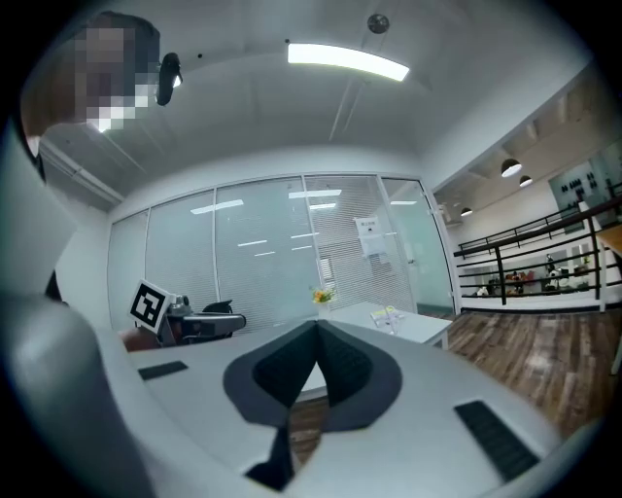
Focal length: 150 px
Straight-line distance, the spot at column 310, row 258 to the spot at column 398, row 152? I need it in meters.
Looks like 2.49 m.
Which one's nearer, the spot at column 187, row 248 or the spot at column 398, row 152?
The spot at column 187, row 248.
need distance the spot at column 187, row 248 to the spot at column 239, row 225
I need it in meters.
The distance is about 0.69 m.
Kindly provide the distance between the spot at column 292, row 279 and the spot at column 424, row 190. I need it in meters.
The distance is about 2.59 m.
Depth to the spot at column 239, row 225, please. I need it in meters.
It's roughly 1.50 m from the lens.
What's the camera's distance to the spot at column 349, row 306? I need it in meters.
Maybe 1.45 m.
